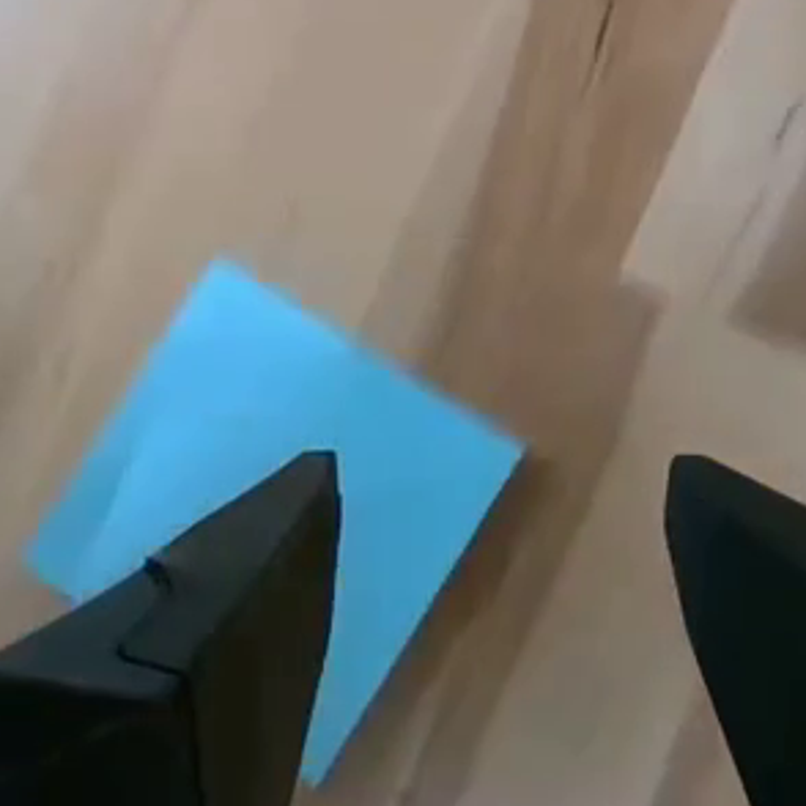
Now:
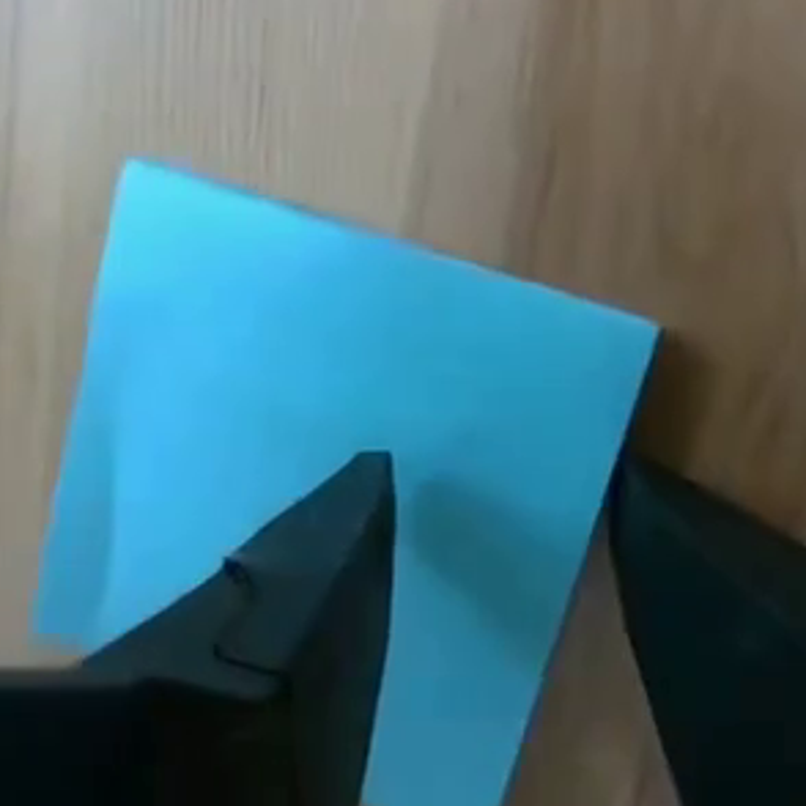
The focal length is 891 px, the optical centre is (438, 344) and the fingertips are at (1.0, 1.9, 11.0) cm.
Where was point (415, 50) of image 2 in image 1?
[390, 232]
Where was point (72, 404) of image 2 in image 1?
[104, 418]
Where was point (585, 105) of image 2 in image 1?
[486, 285]
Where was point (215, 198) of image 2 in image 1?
[266, 298]
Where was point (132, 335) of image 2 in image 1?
[175, 378]
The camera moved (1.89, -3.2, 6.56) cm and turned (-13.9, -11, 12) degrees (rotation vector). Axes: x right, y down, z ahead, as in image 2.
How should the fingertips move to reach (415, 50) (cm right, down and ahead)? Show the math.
In image 1: (390, 232)
Lens distortion: small
Without the rotation = (390, 232) rotated by (13.9, 11, -12) degrees = (516, -4)
Parallax in x = 516 - 415 = 101 px
Pixels from centre = 516 - 438 = 78 px
Depth = (focal length * move right - pixels from centre * move ahead) / parallax = (891 * 1.89 - 78 * 6.56) / 101 = (1683.99 - 511.68) / 101 = 1172.31 / 101 = 11.6 cm
Right of the camera = (x - centre x) * depth / focal length = (415 - 438) * 11.6 / 891 = -0.3 cm
Down from the camera = (y - centre y) * depth / focal length = (50 - 344) * 11.6 / 891 = -3.8 cm
Offset = (right, down, depth) - fingertips = (-0.3, -3.8, 11.6) - (1.0, 1.9, 11.0) = (-1.3, -5.7, 0.6) cm
Is that point where the fingertips would close? no
